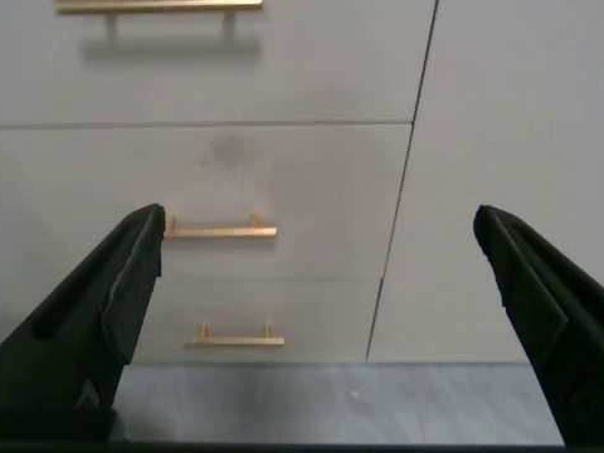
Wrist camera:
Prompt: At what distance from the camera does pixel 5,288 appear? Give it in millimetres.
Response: 514 millimetres.

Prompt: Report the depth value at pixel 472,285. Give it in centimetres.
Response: I'd estimate 51.5 centimetres.

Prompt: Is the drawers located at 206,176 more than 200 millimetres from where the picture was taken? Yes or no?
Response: Yes

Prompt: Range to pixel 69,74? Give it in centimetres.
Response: Roughly 31.4 centimetres.

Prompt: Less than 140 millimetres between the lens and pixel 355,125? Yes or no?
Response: No

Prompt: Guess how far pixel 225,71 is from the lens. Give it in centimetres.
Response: The camera is 31.4 centimetres from pixel 225,71.

